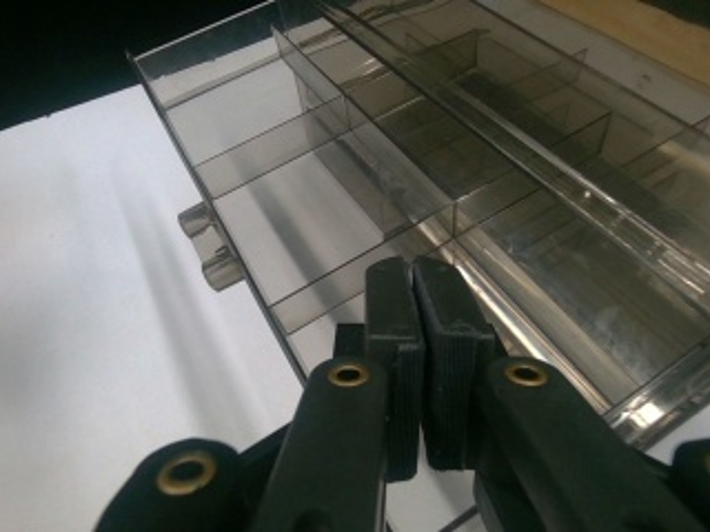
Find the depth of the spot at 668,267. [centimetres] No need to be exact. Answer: 11 cm.
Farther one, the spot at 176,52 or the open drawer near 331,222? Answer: The open drawer near 331,222.
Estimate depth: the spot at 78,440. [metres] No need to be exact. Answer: 0.21 m.
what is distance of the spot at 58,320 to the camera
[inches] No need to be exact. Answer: 10 in.
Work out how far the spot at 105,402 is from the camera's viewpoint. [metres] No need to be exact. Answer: 0.22 m.
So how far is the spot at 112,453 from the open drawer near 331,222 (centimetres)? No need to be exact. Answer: 15 cm.
